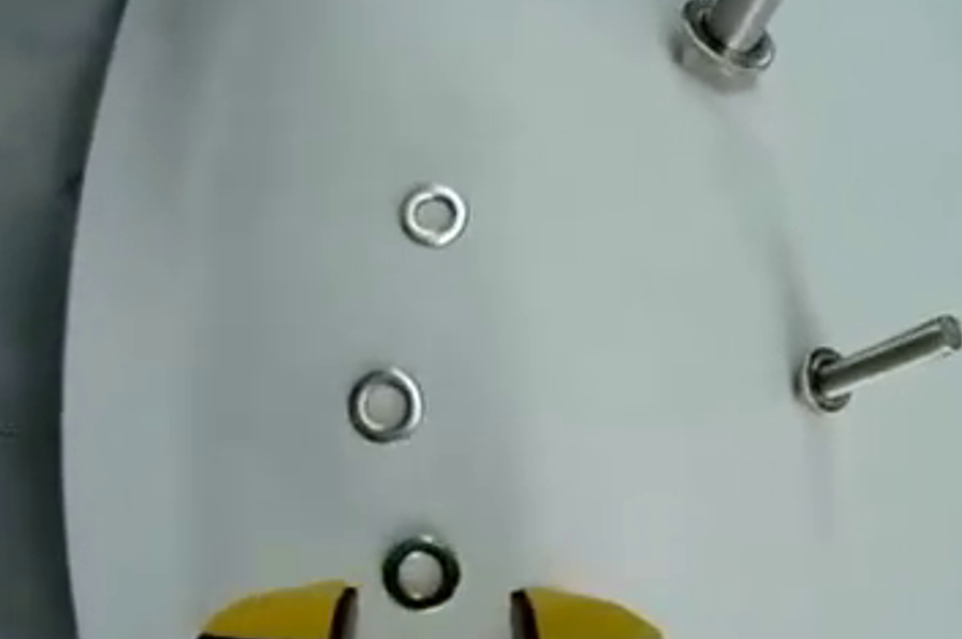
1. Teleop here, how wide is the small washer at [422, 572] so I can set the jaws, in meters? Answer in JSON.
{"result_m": 0.019}
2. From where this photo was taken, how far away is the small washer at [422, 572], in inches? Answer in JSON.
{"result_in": 5.3}
